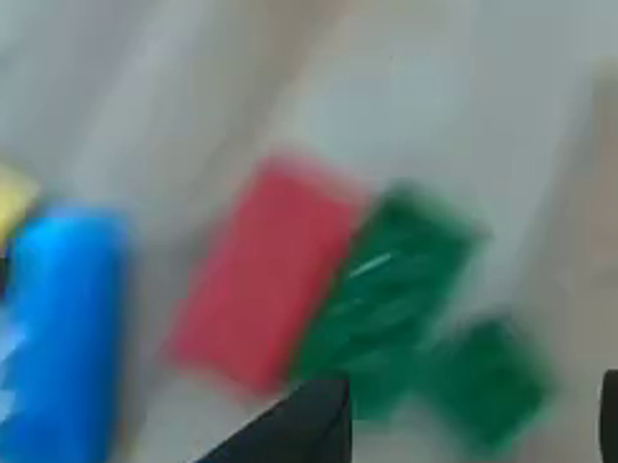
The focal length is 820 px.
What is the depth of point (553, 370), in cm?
26.4
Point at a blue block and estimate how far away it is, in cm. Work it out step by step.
Pixel: (67, 254)
Endpoints: (16, 342), (117, 351)
Apparent size = √((117 - 16)² + (351 - 342)²) = 101 px
Actual size ≈ 2.3 cm
Depth = focal length × actual size / apparent size = 820 × 2.3 / 101 = 18.7 cm
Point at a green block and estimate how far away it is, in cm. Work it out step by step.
Pixel: (398, 277)
Endpoints: (334, 276), (428, 325)
Apparent size = √((428 - 334)² + (325 - 276)²) = 106 px
Actual size ≈ 3.0 cm
Depth = focal length × actual size / apparent size = 820 × 3.0 / 106 = 23.2 cm
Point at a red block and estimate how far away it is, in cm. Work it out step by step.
Pixel: (284, 234)
Endpoints: (217, 374), (319, 170)
Apparent size = √((319 - 217)² + (374 - 170)²) = 228 px
Actual size ≈ 5.9 cm
Depth = focal length × actual size / apparent size = 820 × 5.9 / 228 = 21.2 cm
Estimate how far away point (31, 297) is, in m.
0.194
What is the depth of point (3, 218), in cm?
19.6
